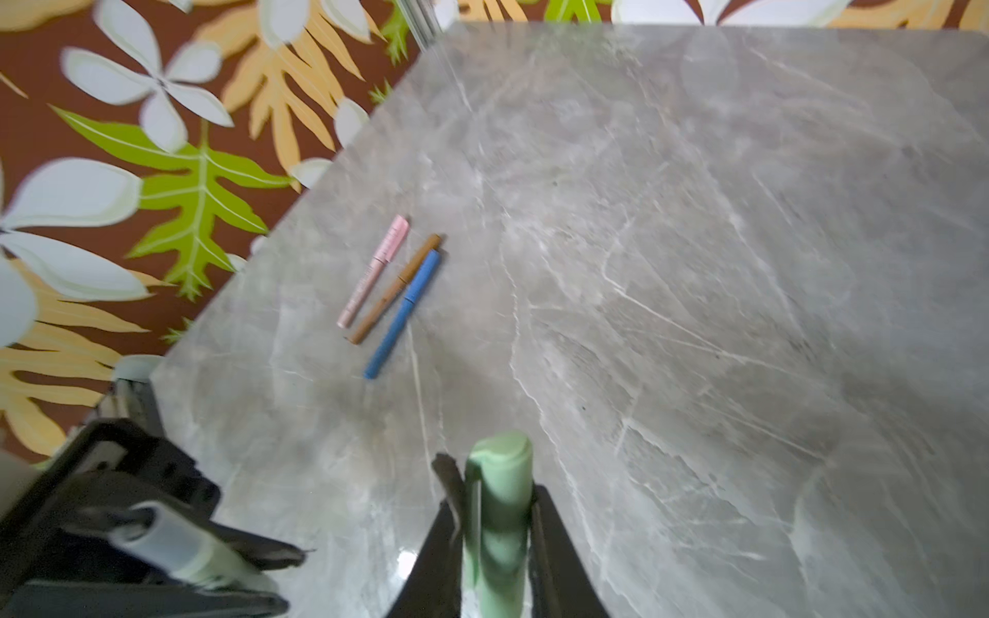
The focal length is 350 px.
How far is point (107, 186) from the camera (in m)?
0.434
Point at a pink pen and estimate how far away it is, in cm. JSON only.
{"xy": [389, 245], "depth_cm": 39.9}
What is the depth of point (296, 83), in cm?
53.5
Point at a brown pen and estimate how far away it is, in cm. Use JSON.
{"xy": [434, 239], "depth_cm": 37.2}
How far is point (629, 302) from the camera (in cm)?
27.3
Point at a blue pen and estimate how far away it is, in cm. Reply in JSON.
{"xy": [424, 273], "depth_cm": 35.6}
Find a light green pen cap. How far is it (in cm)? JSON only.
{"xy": [499, 462], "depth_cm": 8.3}
